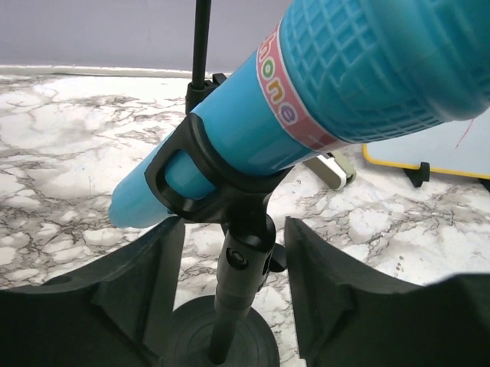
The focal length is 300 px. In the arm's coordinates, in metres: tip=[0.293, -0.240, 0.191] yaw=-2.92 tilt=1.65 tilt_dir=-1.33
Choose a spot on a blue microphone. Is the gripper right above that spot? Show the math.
Blue microphone: at (349, 72)
Where the gripper would land: (203, 334)
Offset right in the picture ≈ 0.010 m
Offset up in the picture ≈ -0.029 m (measured in the arm's xy plane; from this camera angle, the point appears above the landing spot)
Picture right, in the arm's axes = (cos(yaw), sin(yaw)) = (cos(-2.92), sin(-2.92)) = (-0.976, -0.220)
Picture up, in the arm's axes = (-sin(yaw), cos(yaw)) = (0.220, -0.976)
Move = offset right × picture right + offset up × picture up = 0.010 × (-0.976, -0.220) + (-0.029) × (0.220, -0.976) = (-0.016, 0.026) m
Target = tip + move = (0.293, -0.240) + (-0.016, 0.026) = (0.277, -0.214) m
Length of the move = √((-0.016)² + 0.026²) = 0.031 m
Lined up (within 0.02 m)? 0.031 ≥ 0.02, so no
